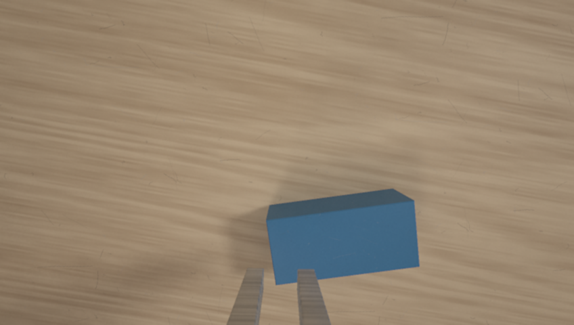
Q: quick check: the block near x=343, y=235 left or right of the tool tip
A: right
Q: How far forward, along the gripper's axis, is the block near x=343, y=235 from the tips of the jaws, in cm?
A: ~2.8 cm
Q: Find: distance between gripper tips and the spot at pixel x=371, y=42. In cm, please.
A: ~12.9 cm
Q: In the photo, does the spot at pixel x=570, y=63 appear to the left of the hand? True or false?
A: false
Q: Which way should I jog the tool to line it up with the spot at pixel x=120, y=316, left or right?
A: left
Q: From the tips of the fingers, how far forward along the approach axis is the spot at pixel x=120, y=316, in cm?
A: ~5.7 cm
